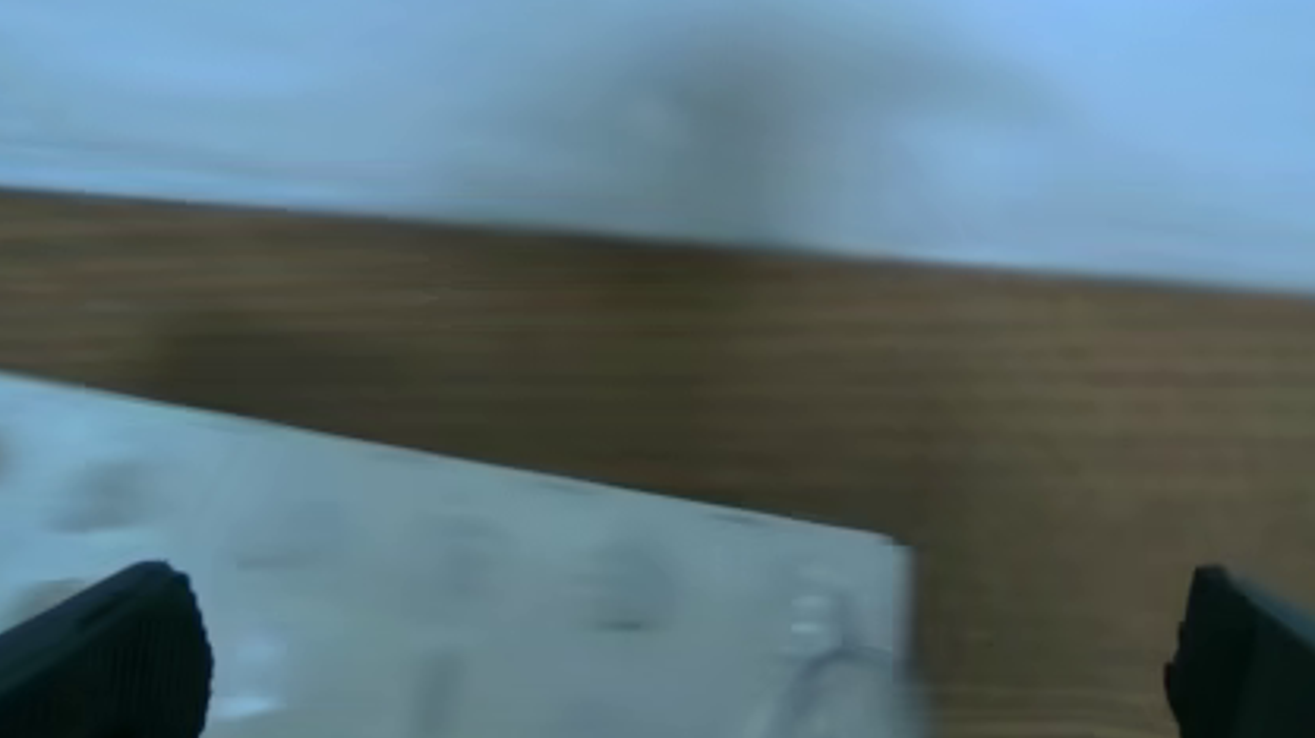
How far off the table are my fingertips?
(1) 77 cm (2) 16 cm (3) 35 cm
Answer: (2) 16 cm
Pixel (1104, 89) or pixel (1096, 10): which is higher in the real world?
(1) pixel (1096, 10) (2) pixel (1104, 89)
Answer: (1) pixel (1096, 10)
